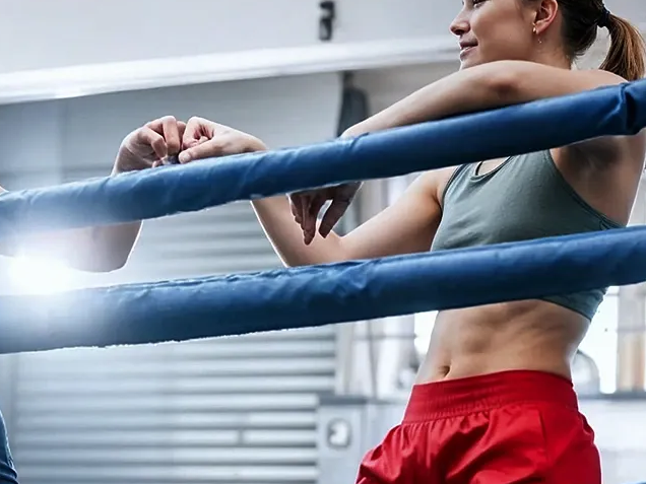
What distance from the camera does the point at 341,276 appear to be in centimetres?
136

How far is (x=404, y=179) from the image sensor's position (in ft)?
21.3

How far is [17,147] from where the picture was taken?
6914 millimetres

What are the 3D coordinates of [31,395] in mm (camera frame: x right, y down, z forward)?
(-1495, 790, 6923)

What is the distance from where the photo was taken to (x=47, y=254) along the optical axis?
1.91 m

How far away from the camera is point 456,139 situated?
1.37 metres

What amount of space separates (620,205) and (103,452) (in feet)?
18.0

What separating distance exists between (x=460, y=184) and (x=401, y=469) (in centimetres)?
38

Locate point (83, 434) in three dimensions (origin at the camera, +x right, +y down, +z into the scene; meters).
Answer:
(-1.21, 0.97, 6.81)

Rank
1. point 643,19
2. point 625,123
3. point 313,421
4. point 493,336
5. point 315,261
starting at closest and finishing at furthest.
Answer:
point 625,123
point 493,336
point 315,261
point 643,19
point 313,421

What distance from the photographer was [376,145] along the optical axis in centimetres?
139

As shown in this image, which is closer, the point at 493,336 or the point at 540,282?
the point at 540,282

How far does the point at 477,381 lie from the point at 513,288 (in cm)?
26

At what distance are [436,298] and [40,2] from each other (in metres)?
5.16

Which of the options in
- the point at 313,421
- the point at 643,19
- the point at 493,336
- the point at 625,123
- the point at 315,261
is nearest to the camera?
the point at 625,123

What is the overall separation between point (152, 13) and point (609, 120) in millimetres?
4905

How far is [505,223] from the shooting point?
5.20ft

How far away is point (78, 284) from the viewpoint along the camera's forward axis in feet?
20.9

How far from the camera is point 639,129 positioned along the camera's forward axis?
1.31 meters

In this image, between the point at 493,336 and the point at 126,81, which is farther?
the point at 126,81

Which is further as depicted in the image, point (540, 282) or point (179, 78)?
point (179, 78)

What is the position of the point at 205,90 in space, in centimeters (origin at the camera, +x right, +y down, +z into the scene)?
(-58, -75, 667)

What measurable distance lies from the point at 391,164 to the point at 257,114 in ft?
16.9
